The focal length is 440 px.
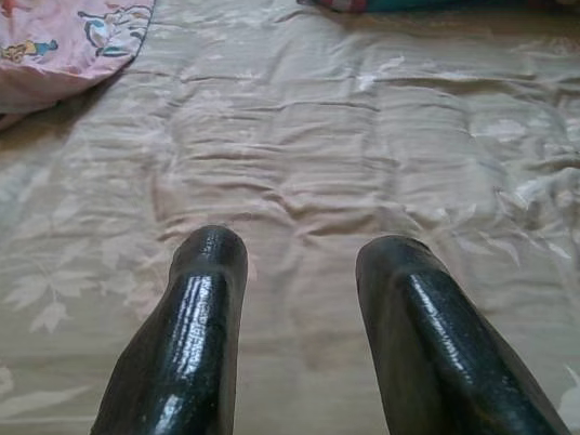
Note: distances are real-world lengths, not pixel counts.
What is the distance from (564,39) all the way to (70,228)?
3.080ft

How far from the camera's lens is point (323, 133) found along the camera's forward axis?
0.608 meters

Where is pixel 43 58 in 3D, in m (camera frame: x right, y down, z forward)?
(-0.386, -0.248, 0.667)

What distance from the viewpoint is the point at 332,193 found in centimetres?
51.7

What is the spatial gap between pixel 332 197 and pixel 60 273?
0.980 ft

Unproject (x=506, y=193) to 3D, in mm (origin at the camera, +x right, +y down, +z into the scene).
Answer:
(257, -28, 530)

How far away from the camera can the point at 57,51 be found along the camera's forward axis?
69.1cm

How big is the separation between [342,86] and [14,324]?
0.561 meters

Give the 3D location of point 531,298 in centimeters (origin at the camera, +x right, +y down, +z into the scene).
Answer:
(22.8, 7.7, 41.9)

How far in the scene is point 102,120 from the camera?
0.591m

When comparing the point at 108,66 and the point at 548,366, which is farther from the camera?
the point at 108,66

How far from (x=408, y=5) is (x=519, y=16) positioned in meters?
0.235

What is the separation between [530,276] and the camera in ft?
1.439

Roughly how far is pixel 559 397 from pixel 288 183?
13.16 inches

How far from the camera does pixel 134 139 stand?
567mm

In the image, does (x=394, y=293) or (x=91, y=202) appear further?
(x=91, y=202)

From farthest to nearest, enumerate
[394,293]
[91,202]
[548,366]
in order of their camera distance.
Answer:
[91,202], [548,366], [394,293]

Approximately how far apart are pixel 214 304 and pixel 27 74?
1.955 ft

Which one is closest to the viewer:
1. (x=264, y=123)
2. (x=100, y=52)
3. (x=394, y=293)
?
(x=394, y=293)

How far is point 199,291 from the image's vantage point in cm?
7.1

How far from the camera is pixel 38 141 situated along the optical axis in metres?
0.544

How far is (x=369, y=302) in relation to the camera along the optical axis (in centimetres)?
9.5

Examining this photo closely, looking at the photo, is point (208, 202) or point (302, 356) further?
point (208, 202)
